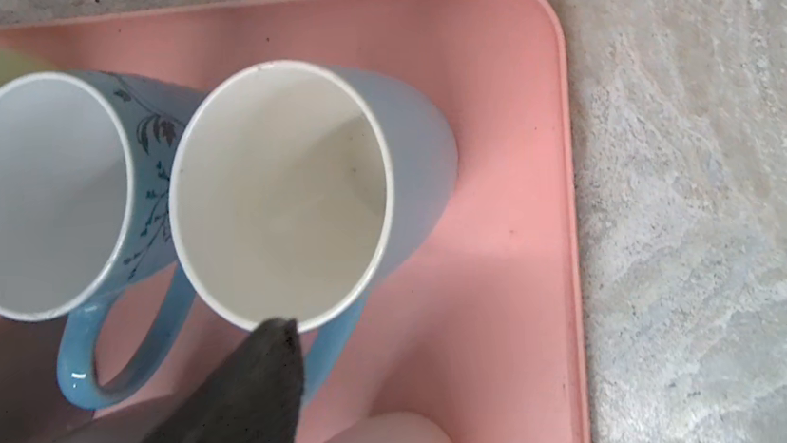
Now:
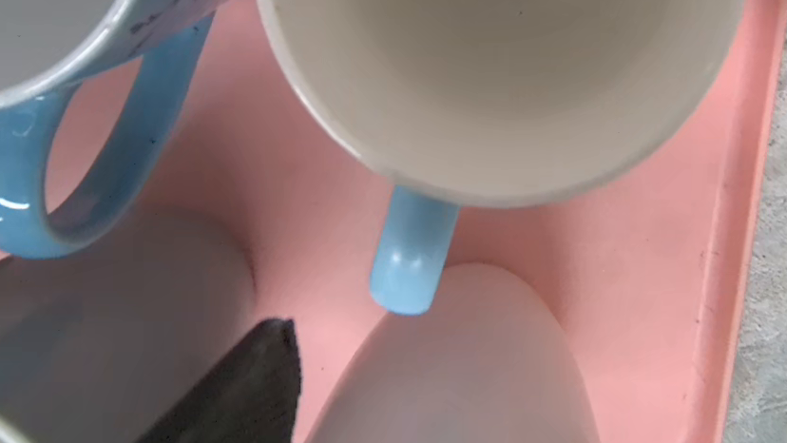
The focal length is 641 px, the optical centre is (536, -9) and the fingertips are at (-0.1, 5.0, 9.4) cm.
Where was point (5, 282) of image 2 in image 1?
[84, 436]
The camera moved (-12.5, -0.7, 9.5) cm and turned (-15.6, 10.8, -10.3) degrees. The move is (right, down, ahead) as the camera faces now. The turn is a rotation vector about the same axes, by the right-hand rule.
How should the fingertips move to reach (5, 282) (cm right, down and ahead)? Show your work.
In image 1: (84, 436)
Lens distortion: small
Corrected for the turn = (84, 436) rotated by (15.6, -10.8, 10.3) degrees = (-111, 169)
Parallax in x = -111 − 5 = -116 px
Pixels from centre = -111 − 536 = -647 px
Depth = (focal length × move right − pixels from centre × move ahead) ÷ parallax = (641 × (-12.5) − (-647) × 9.5) ÷ (-116) = (-8012.5 − (-6146.5)) ÷ (-116) = -1866 ÷ (-116) = 16.1 cm
Right of the camera ≈ -13.4 cm
Down from the camera ≈ 6.7 cm
From the fingertips = (right, down, depth) − fingertips = (-13.4, 6.7, 16.1) − (-0.1, 5.0, 9.4) = (-13.3, 1.7, 6.7) cm
Is that point where the fingertips would close? no
